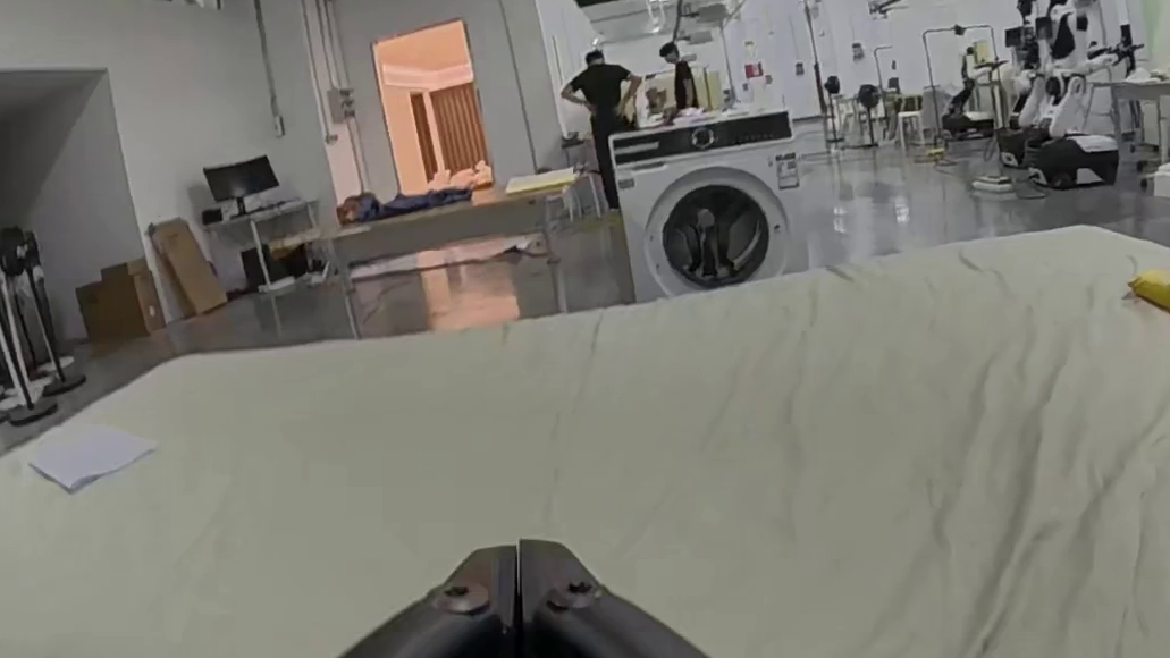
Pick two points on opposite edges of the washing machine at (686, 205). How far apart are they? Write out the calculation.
Physical size ≈ 59.9 cm
Edges: (621, 216), (801, 187)
Size in pixels = √((801 - 621)² + (216 - 187)²) = 182 px
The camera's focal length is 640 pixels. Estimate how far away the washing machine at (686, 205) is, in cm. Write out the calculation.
Distance = focal length · physical size / size in pixels = 640 · 59.9 / 182 = 210.6 cm
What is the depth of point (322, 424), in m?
0.834
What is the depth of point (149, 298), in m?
4.976
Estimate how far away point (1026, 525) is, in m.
0.354
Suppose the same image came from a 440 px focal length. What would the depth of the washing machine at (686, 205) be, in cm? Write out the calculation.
Distance = focal length · physical size / size in pixels = 440 · 59.9 / 182 = 144.8 cm
